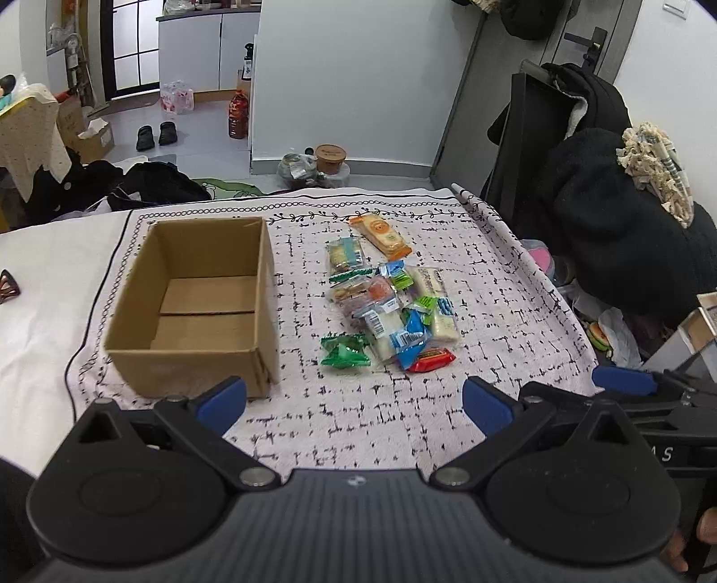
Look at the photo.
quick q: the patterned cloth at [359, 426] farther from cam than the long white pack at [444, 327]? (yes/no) no
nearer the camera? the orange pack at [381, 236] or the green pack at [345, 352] the green pack
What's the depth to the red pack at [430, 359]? 37.3 cm
